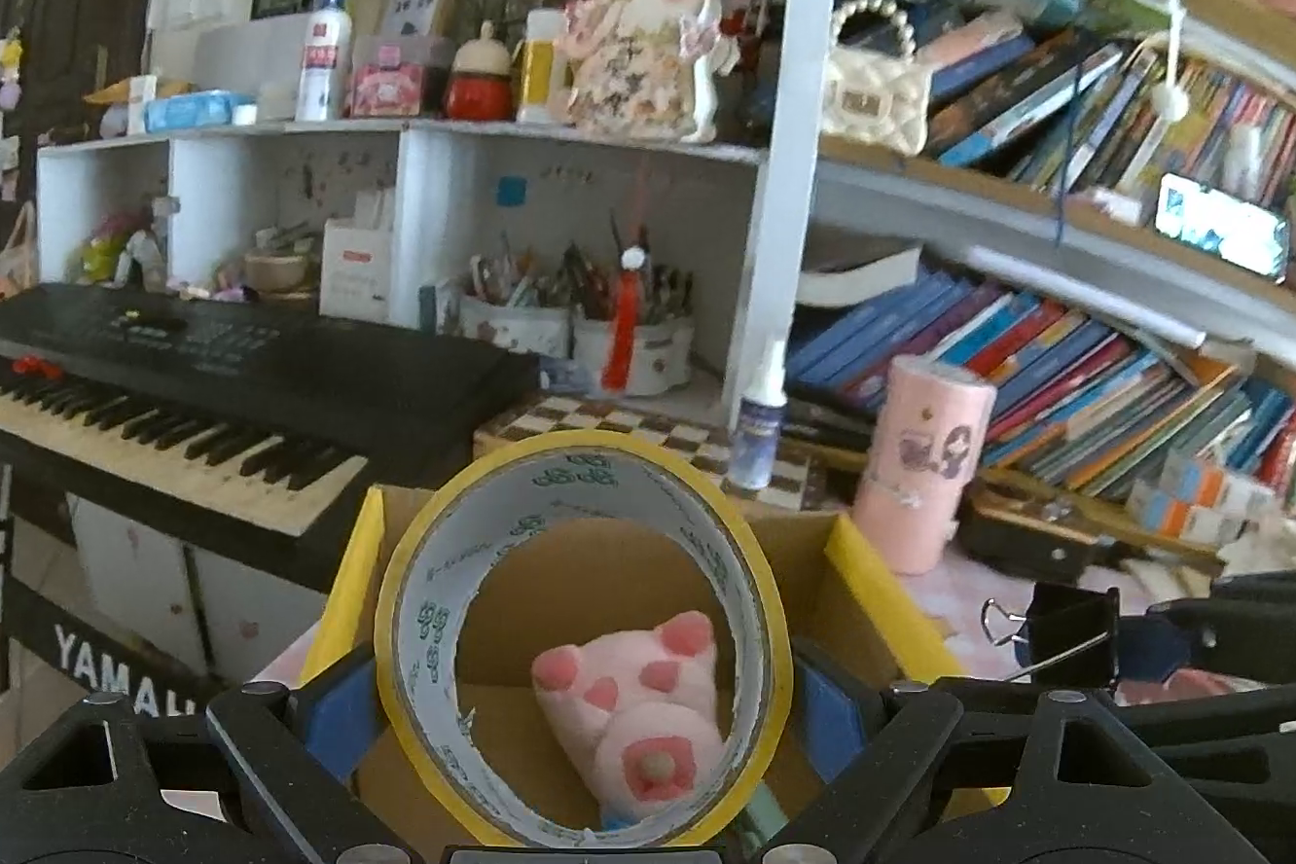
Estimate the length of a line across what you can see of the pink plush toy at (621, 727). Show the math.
Actual size ≈ 6.8 cm
Edges: (561, 744), (715, 703)
Apparent size = √((715 - 561)² + (744 - 703)²) = 159 px
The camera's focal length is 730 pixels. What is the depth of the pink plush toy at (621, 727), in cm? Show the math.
Depth = focal length × actual size / apparent size = 730 × 6.8 / 159 = 31.2 cm
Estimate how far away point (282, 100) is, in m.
0.819
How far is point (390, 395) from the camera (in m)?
0.653
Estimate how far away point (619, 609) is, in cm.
36.3
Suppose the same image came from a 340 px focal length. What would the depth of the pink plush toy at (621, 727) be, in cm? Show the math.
Depth = focal length × actual size / apparent size = 340 × 6.8 / 159 = 14.5 cm
